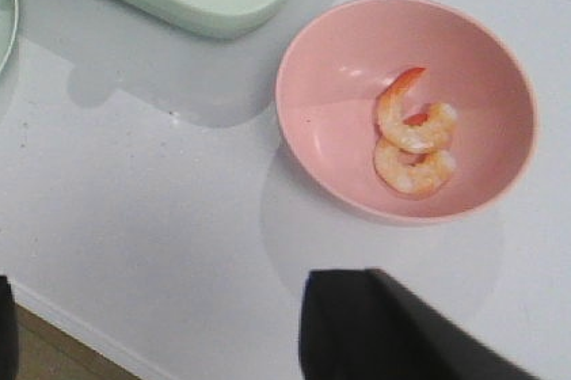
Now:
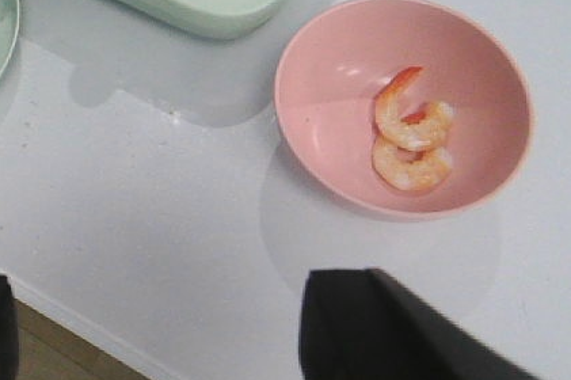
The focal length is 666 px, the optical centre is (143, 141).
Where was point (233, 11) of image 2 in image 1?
[234, 10]
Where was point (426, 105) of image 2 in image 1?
[429, 106]
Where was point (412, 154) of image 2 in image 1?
[415, 156]
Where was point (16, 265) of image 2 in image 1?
[14, 267]
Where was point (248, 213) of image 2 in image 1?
[248, 215]
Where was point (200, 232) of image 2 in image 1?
[199, 234]
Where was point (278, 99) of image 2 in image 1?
[279, 100]
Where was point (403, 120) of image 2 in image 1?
[405, 121]
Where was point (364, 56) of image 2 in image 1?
[366, 56]
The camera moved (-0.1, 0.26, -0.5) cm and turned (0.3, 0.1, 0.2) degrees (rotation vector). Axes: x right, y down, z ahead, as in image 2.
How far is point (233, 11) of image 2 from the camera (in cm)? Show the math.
In image 1: (234, 10)
Lens distortion: small
Without the rotation = (234, 10) rotated by (-0.3, -0.1, -0.2) degrees = (232, 13)
Parallax in y = 13 − 11 = 2 px, too small to triangulate
Depth by eye ≈ 38.6 cm
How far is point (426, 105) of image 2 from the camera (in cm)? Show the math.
In image 1: (429, 106)
Lens distortion: small
Without the rotation = (429, 106) rotated by (-0.3, -0.1, -0.2) degrees = (427, 109)
Parallax in y = 109 − 105 = 4 px, too small to triangulate
Depth by eye ≈ 40.1 cm
